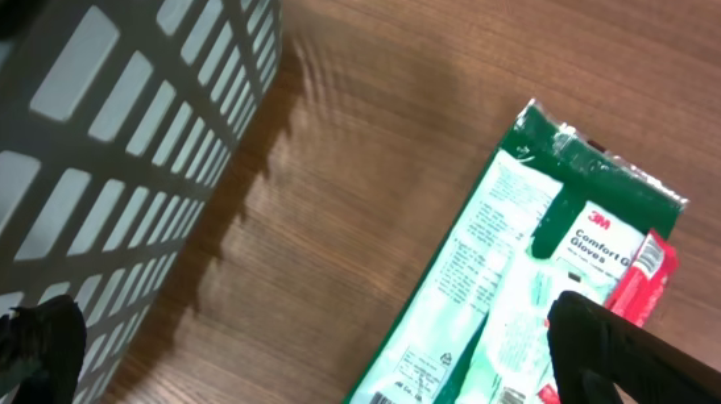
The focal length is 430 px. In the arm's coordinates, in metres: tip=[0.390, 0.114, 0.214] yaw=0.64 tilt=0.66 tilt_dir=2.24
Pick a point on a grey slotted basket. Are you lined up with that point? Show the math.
Grey slotted basket: pixel (57, 174)
Spot straight below the gripper: (332, 275)
Gap right in the image: about -0.080 m
Gap up in the image: about 0.037 m
Image right, in the arm's axes = (cos(yaw), sin(yaw)) = (cos(0.64), sin(0.64)) = (0.802, 0.597)
Image up, in the arm's axes = (-sin(yaw), cos(yaw)) = (-0.597, 0.802)
Move = gap right * image right + gap up * image up = -0.080 * (0.802, 0.597) + 0.037 * (-0.597, 0.802) = (-0.086, -0.018) m
Target = tip + move = (0.390, 0.114) + (-0.086, -0.018) = (0.304, 0.096) m
Distance to move = sqrt((-0.086)^2 + (-0.018)^2) = 0.088 m
Lined up (within 0.02 m)? 0.088 >= 0.02, so no
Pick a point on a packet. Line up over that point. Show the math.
Packet: pixel (550, 178)
Spot straight below the gripper: (332, 275)
Gap right in the image: about 0.164 m
Gap up in the image: about 0.073 m
Image right, in the arm's axes = (cos(yaw), sin(yaw)) = (cos(0.64), sin(0.64)) = (0.802, 0.597)
Image up, in the arm's axes = (-sin(yaw), cos(yaw)) = (-0.597, 0.802)
Move = gap right * image right + gap up * image up = 0.164 * (0.802, 0.597) + 0.073 * (-0.597, 0.802) = (0.088, 0.156) m
Target = tip + move = (0.390, 0.114) + (0.088, 0.156) = (0.478, 0.270) m
Distance to move = sqrt(0.088^2 + 0.156^2) = 0.179 m
Lined up already (within 0.02 m)? 0.179 >= 0.02, so no
